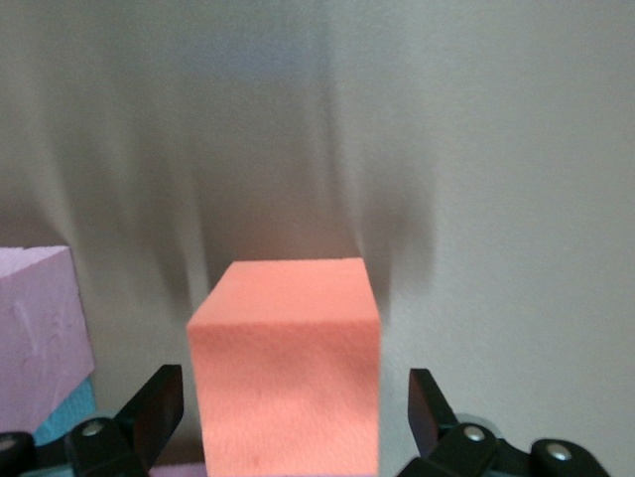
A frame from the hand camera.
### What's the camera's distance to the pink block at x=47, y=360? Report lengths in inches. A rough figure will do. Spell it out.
Six inches.

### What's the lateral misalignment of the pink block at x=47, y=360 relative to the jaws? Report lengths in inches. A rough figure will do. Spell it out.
Left: four inches.

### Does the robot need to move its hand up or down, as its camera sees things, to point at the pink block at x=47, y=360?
Up.

